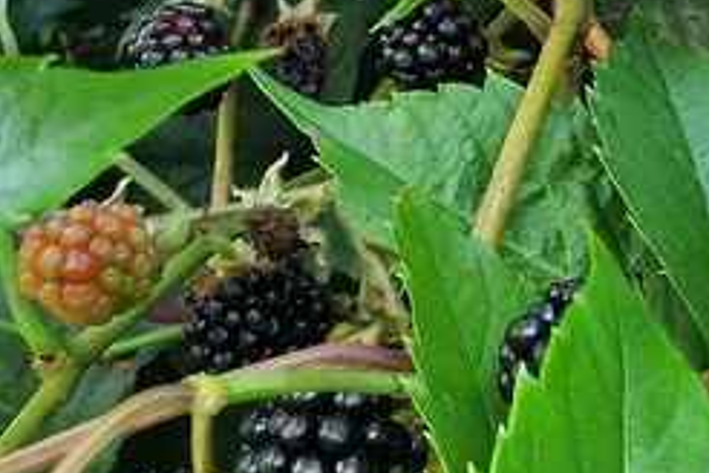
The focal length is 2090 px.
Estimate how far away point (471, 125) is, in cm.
27.8
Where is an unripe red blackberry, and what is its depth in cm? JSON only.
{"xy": [87, 261], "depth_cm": 26.9}
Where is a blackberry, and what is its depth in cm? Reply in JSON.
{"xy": [318, 465], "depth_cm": 24.7}
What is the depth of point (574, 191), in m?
0.276
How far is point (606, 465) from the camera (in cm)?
21.2
